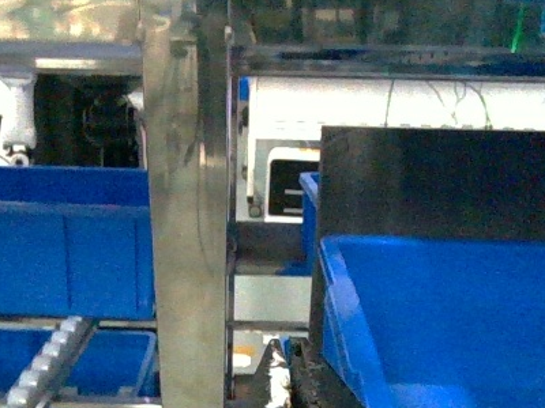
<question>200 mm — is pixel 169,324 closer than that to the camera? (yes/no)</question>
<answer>no</answer>
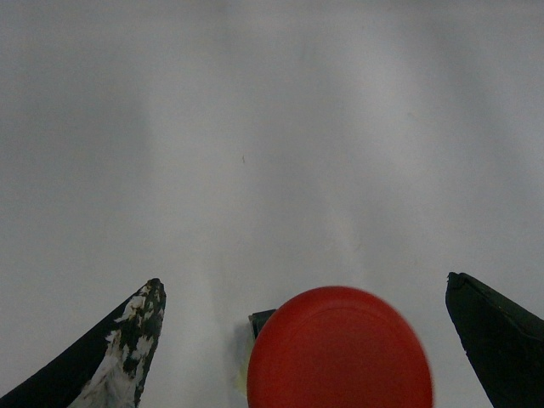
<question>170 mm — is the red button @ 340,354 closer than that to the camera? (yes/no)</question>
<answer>yes</answer>
